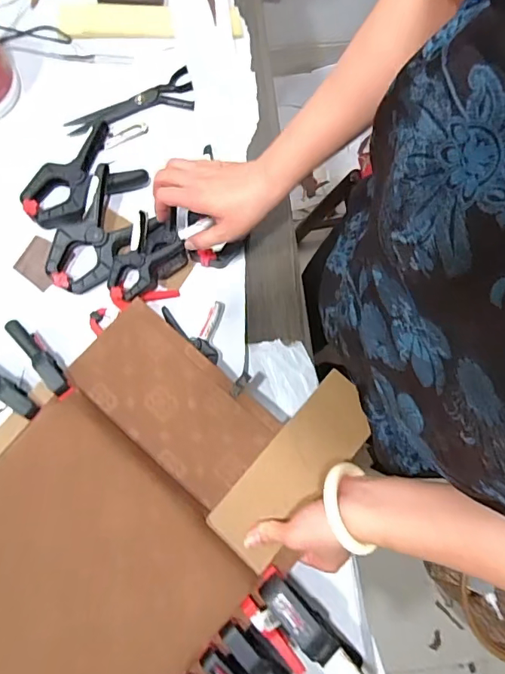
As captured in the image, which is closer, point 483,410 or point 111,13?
point 483,410

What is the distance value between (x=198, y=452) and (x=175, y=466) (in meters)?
0.030

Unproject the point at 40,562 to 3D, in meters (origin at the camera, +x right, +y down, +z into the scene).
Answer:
(-0.221, 0.232, 0.476)

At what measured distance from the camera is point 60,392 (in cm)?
52.1

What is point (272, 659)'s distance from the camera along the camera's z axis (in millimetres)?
517

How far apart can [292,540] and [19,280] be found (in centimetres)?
47.0

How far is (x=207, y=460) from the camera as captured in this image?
53.7 centimetres

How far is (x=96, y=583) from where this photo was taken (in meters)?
0.493

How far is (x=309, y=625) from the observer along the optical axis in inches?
19.41

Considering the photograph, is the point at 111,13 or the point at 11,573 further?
the point at 111,13

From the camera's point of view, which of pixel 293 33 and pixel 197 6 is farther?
pixel 293 33

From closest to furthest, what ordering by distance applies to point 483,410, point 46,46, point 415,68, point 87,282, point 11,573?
1. point 415,68
2. point 483,410
3. point 11,573
4. point 87,282
5. point 46,46

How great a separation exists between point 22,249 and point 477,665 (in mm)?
1594

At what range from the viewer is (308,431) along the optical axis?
55.1 centimetres

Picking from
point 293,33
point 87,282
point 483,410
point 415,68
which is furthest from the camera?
point 293,33

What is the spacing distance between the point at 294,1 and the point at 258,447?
1435 millimetres

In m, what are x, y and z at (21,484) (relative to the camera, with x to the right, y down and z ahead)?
(-0.250, 0.158, 0.486)

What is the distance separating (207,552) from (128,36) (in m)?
0.744

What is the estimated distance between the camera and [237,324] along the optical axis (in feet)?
2.104

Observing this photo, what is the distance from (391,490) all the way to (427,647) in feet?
3.948

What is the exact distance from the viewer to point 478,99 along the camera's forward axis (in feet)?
0.592

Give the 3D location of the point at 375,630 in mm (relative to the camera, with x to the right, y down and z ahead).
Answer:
(325, 787, 1351)

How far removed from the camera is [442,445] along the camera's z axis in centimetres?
31.1
